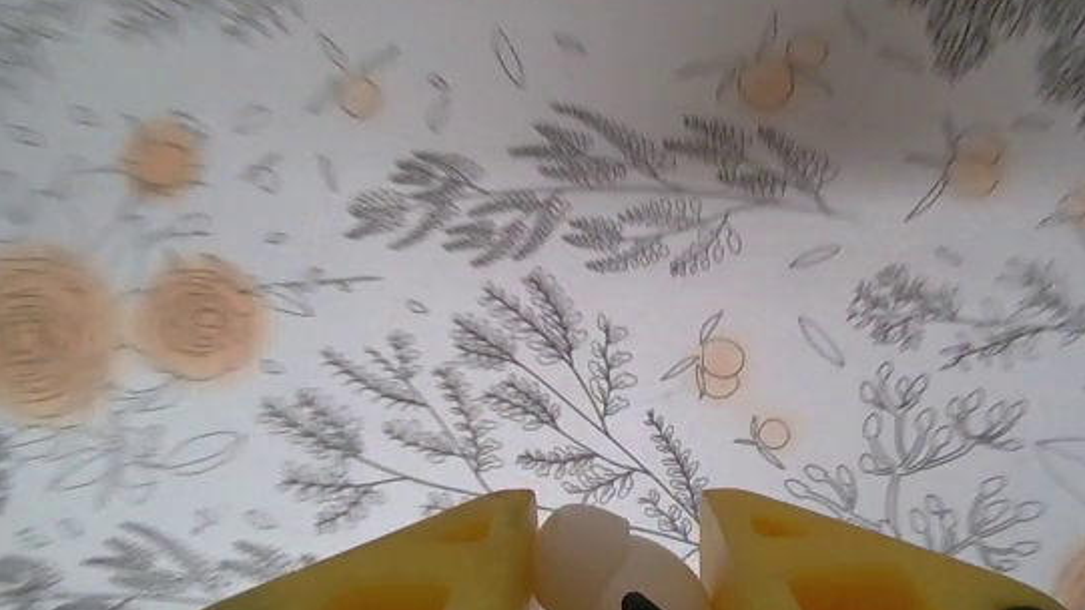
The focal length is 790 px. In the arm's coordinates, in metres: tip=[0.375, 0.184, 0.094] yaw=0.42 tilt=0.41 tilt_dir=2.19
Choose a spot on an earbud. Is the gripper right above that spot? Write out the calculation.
Earbud: pixel (626, 600)
Going straight down, the gripper lands at: (621, 526)
Offset right in the image ≈ 0.001 m
Offset up in the image ≈ -0.004 m
Image right, in the arm's axes = (cos(yaw), sin(yaw)) = (cos(0.42), sin(0.42)) = (0.913, 0.408)
Image up, in the arm's axes = (-sin(yaw), cos(yaw)) = (-0.408, 0.913)
Move = offset right × image right + offset up × image up = 0.001 × (0.913, 0.408) + (-0.004) × (-0.408, 0.913) = (0.003, -0.003) m
Goal = tip + move = (0.375, 0.184) + (0.003, -0.003) = (0.378, 0.181) m
Length of the move = √(0.003² + (-0.003)²) = 0.004 m
Lined up (within 0.02 m)? 0.004 < 0.02, so yes
